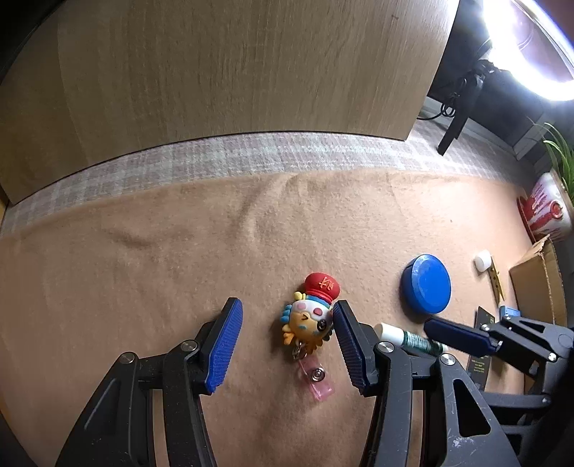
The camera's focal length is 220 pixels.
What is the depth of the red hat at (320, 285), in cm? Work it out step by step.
True span: about 2.3 cm
Edges: (305, 278), (338, 294)
Apparent span = sqrt((338 - 305)^2 + (294 - 278)^2) = 37 px
Depth = focal length * true span / apparent span = 220 * 2.3 / 37 = 13.7 cm
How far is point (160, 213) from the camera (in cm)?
14.0
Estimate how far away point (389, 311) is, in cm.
14.3
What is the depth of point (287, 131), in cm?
20.3
